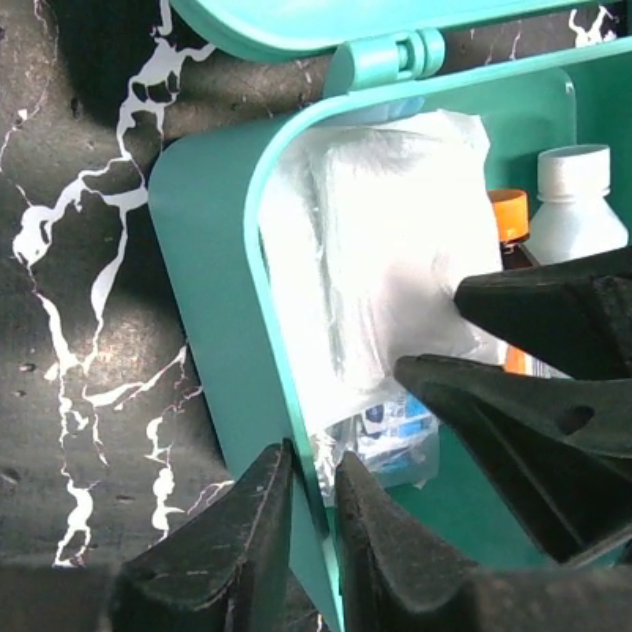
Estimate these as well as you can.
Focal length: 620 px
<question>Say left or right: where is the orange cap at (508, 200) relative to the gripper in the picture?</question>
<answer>right</answer>
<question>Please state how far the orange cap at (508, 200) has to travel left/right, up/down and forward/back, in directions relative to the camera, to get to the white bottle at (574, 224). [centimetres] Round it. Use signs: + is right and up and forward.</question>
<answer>+3, +0, +2</answer>
